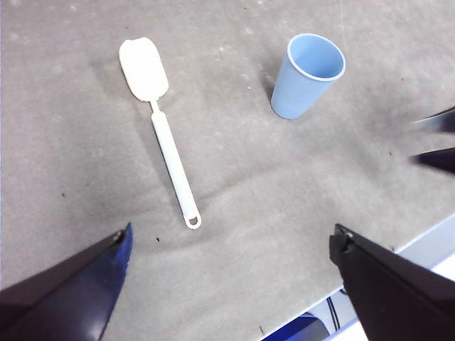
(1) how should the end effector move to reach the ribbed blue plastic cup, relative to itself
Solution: Right by 112 millimeters, then up by 53 millimeters, then forward by 359 millimeters
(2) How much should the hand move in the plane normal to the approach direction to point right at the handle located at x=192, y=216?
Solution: Left by 51 millimeters, then down by 121 millimeters
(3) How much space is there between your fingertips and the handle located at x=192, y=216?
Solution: 274 millimeters
